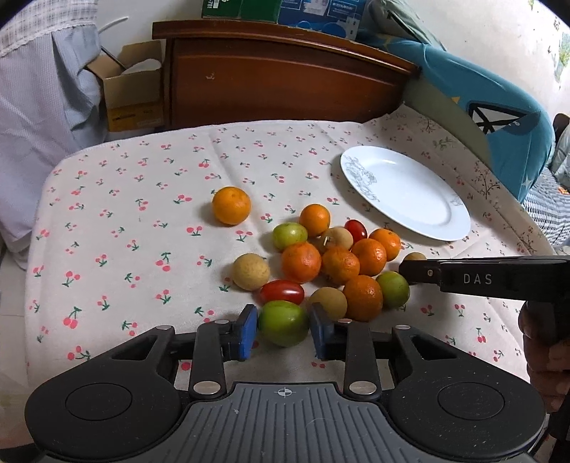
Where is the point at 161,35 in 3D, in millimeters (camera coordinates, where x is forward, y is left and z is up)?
(261, 179, 303)

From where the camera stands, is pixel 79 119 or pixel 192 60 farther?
pixel 79 119

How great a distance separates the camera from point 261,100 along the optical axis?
41.0cm

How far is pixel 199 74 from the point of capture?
1.117 feet

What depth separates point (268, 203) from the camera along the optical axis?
264 mm

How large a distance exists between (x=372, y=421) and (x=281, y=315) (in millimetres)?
111

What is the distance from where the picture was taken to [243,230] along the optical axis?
9.24 inches

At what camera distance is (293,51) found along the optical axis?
349 millimetres

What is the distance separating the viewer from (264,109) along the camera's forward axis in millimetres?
425

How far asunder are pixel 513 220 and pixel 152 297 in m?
0.489

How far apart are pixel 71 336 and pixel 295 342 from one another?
0.158 m

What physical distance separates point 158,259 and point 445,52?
59.7 cm

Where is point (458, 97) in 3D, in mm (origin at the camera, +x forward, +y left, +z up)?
(346, -308, 265)

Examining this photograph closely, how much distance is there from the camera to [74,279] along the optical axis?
0.162 meters

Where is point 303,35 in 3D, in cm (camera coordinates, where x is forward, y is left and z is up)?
(31.8, -2.8, 32.8)

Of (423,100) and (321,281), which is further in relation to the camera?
(423,100)

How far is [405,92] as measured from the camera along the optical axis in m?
0.460

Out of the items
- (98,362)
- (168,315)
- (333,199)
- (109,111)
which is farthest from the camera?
(109,111)

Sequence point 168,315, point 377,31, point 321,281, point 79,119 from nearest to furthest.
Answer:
1. point 168,315
2. point 321,281
3. point 79,119
4. point 377,31

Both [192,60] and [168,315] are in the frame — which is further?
[192,60]

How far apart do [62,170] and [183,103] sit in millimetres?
222

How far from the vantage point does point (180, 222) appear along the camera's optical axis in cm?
22.8

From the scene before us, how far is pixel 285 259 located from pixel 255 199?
0.090m
